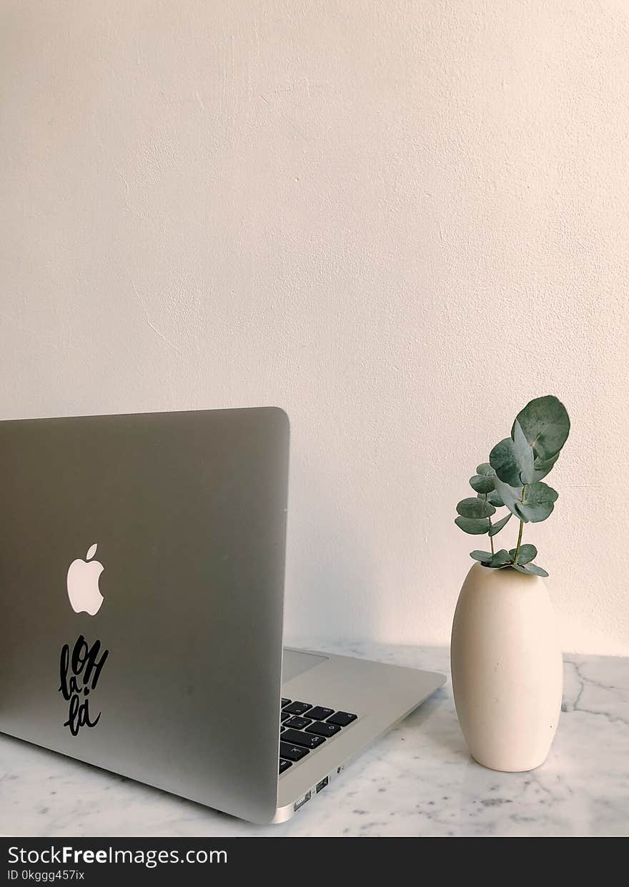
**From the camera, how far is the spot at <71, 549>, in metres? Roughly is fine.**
~0.68 metres

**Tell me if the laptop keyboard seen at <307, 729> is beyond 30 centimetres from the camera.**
Yes

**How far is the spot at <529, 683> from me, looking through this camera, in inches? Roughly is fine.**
~25 inches

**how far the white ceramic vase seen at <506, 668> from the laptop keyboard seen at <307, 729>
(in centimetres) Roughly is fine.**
~15 centimetres

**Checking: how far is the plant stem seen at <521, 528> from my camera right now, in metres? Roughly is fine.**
~0.66 metres

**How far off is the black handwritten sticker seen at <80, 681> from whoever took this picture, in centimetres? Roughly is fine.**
~67 centimetres

